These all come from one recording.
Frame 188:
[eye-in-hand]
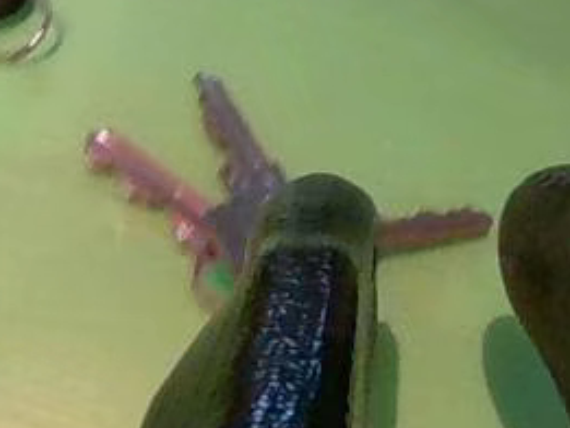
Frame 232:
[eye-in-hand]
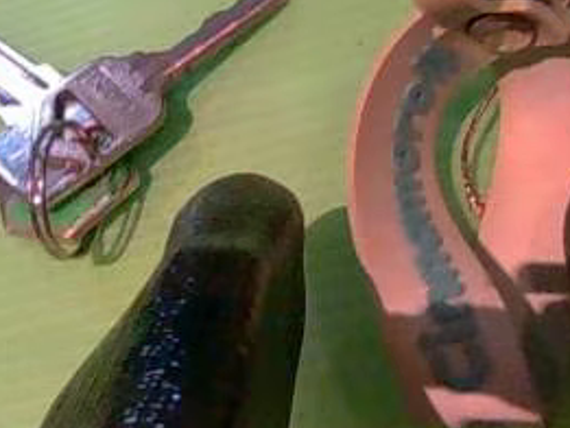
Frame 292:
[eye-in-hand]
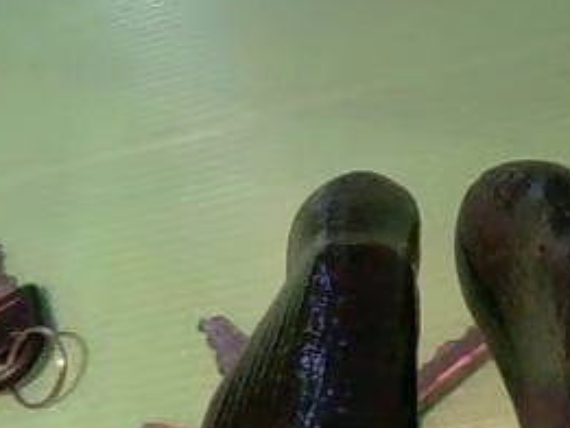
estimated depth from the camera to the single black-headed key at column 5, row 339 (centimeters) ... 18.3
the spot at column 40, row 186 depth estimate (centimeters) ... 20.7
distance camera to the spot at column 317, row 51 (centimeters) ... 19.7
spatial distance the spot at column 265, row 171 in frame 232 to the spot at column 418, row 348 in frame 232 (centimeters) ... 3.9
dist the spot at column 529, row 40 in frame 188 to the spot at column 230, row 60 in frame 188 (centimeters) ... 6.4
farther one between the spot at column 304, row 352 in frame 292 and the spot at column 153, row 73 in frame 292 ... spot at column 153, row 73 in frame 292
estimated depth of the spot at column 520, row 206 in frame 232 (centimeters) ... 11.4
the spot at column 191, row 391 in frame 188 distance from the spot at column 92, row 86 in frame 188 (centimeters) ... 10.0
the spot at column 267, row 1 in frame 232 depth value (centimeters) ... 14.0
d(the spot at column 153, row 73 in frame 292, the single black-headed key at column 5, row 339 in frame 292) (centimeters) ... 7.0
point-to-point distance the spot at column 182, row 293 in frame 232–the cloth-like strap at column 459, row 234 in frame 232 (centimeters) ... 5.2
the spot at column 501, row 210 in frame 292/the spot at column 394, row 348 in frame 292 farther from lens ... spot at column 501, row 210 in frame 292
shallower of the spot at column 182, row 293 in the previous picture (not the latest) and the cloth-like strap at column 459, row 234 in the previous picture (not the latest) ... spot at column 182, row 293 in the previous picture (not the latest)
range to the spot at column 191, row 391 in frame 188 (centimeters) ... 6.9
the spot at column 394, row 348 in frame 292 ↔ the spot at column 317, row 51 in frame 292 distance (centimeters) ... 13.7
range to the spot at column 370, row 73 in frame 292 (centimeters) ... 18.7
